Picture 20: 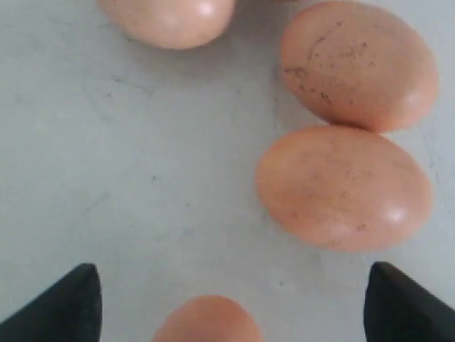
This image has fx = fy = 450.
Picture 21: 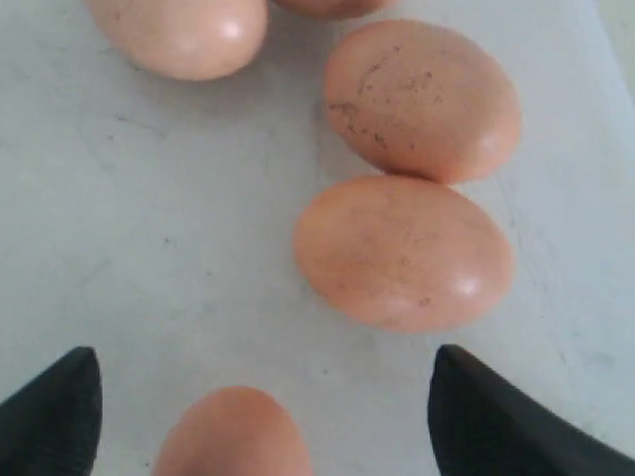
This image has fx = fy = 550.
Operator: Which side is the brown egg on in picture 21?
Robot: right
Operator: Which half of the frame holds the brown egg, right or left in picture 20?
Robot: right
